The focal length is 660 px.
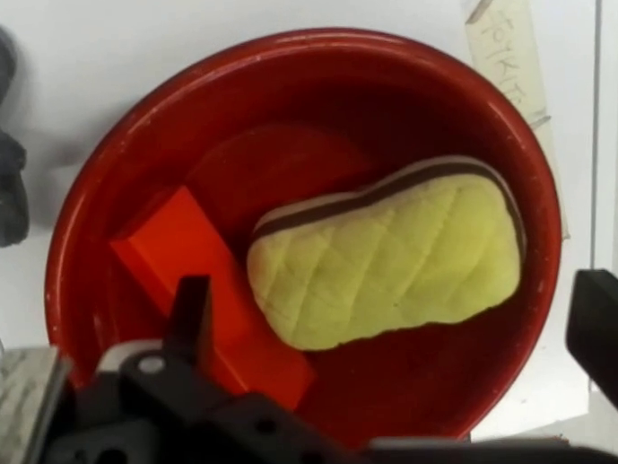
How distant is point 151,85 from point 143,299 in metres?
0.072

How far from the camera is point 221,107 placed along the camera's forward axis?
204mm

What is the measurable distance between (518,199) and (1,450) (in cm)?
16.7

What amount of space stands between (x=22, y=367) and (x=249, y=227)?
0.452 feet

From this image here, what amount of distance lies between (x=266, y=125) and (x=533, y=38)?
10.3 cm

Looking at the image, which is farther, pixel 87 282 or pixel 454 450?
pixel 87 282

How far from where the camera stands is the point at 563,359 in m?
0.303

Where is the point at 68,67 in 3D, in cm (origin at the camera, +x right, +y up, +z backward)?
(-7.8, 5.3, -21.0)

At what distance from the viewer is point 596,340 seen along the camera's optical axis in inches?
6.04

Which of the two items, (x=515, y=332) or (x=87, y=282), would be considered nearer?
(x=87, y=282)

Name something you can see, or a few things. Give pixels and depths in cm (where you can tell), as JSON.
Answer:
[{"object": "yellow plushy", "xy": [388, 258], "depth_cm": 19.8}, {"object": "red bowl", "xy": [321, 49], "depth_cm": 17.6}, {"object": "orange block", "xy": [221, 292]}]

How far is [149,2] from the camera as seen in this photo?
20.9 centimetres

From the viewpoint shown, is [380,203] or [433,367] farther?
[433,367]

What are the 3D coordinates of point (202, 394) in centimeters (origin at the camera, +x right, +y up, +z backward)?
(-1.7, -2.6, -10.5)

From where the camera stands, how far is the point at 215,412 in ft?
0.310

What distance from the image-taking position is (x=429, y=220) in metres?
0.195

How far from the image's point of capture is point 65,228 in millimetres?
175

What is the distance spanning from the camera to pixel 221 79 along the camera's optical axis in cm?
17.4
